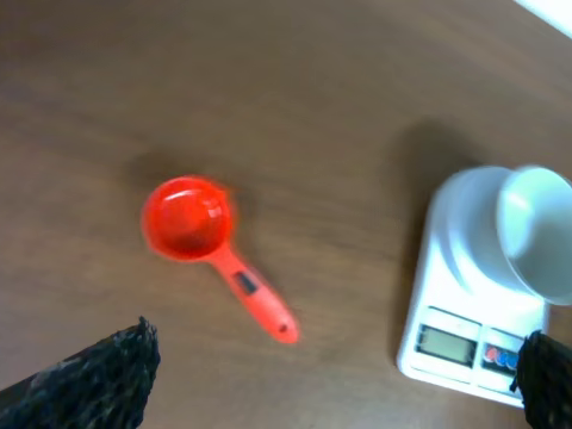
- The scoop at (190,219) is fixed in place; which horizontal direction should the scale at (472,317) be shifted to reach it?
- left
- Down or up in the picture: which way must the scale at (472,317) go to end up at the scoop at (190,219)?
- up
